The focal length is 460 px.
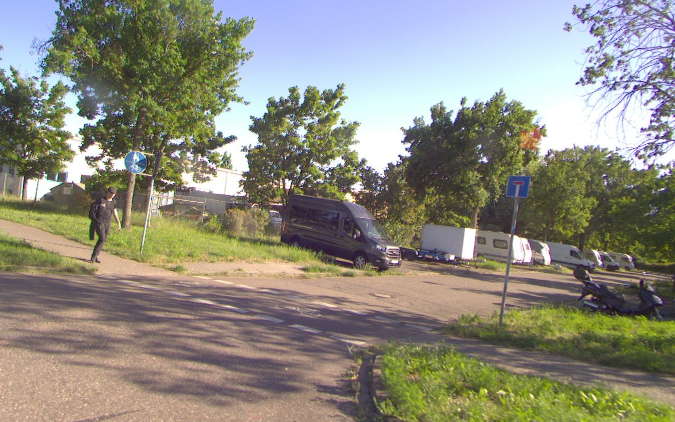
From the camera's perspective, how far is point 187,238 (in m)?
16.4

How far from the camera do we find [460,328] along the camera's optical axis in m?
8.78

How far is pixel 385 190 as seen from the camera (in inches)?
1415

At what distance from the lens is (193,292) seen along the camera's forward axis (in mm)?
8787

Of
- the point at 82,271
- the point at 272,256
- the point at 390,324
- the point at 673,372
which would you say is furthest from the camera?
the point at 272,256

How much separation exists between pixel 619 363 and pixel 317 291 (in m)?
6.43

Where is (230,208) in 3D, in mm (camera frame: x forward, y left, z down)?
(24004, 5709, -132)

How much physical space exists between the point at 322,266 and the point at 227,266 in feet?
12.0

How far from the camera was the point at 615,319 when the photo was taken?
477 inches

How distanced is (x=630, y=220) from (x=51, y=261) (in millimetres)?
28889

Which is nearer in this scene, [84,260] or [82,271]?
[82,271]

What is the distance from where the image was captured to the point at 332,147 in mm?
25410

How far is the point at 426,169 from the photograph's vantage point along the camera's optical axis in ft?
104

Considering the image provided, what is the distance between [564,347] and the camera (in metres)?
7.70

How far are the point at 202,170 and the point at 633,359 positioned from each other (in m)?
21.9

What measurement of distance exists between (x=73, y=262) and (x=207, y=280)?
307 centimetres

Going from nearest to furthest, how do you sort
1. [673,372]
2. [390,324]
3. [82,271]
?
1. [673,372]
2. [390,324]
3. [82,271]

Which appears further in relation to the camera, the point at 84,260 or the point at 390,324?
the point at 84,260

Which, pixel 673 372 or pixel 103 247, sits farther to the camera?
pixel 103 247

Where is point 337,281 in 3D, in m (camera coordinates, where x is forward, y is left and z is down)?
(14.60, 0.04, 2.18)

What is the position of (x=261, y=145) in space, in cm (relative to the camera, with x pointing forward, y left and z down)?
(2864, 481, -395)

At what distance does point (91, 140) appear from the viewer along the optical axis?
74.1 feet

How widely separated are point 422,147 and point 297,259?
17.9 meters
